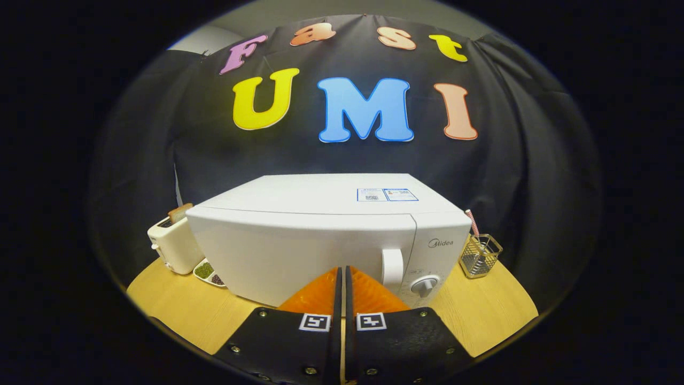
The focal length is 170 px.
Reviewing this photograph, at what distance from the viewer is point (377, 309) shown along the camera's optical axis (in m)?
0.079

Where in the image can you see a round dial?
[425,284]

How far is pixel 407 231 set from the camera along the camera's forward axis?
154 mm

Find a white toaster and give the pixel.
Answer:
(172,243)

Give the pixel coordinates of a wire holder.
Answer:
(480, 256)

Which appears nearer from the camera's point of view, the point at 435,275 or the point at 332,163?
the point at 435,275

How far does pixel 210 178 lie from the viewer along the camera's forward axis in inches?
25.10

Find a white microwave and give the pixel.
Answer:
(320, 241)

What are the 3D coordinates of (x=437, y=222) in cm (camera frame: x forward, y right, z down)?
(15.3, 8.8, 2.6)

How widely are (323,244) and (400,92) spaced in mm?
637

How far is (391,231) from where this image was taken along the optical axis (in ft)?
0.506

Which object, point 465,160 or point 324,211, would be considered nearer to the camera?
point 324,211

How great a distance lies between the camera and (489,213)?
530 mm

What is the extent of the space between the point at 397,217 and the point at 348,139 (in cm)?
48.9

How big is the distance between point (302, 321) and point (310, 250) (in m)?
0.107

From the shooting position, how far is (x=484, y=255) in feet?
0.917

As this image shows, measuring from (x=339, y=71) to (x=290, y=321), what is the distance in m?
0.758

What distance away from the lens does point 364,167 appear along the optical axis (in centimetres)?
60.5

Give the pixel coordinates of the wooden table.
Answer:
(181, 310)

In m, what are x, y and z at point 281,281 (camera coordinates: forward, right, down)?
(0.199, -0.088, 0.127)

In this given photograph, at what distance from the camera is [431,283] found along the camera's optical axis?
0.181 m

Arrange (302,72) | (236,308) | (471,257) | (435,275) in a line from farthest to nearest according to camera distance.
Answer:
1. (302,72)
2. (471,257)
3. (236,308)
4. (435,275)
